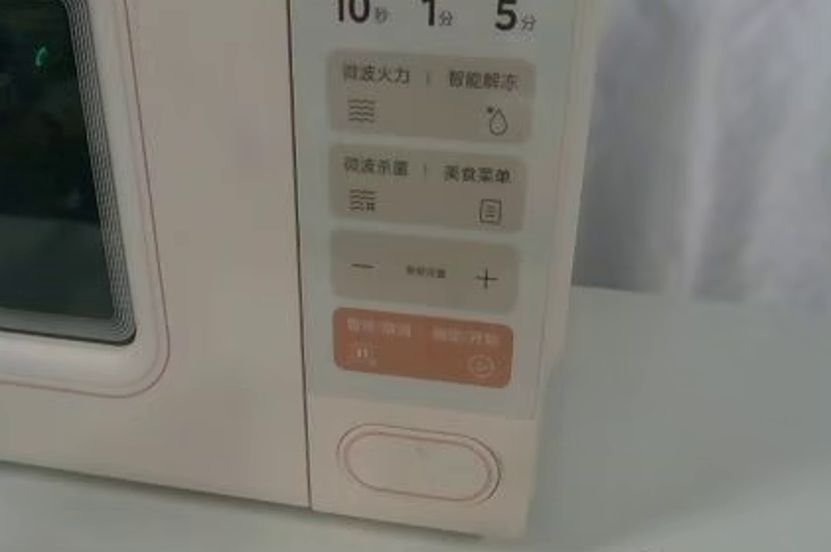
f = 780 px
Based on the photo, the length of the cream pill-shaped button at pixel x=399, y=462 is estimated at 5.6 cm.
